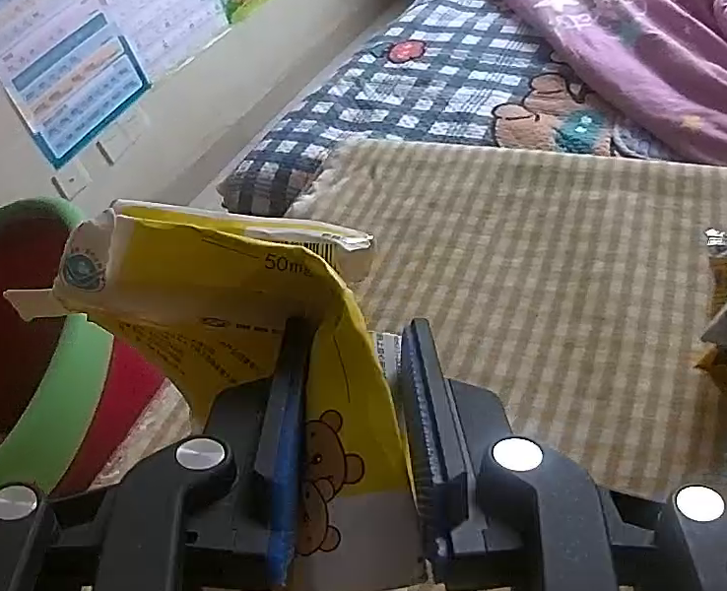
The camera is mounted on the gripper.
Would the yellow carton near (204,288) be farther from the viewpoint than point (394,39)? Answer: No.
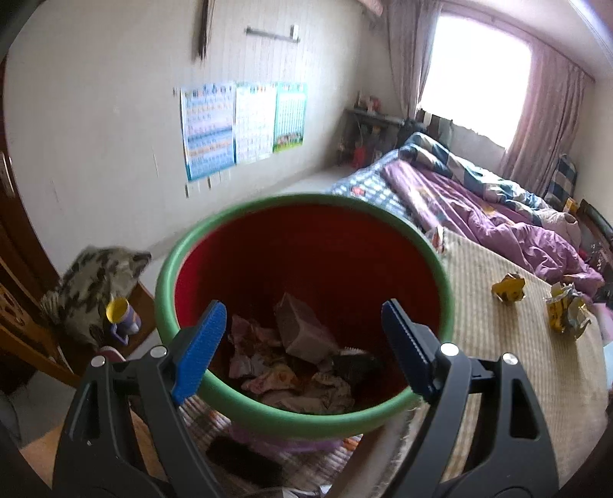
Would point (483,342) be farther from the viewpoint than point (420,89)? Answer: No.
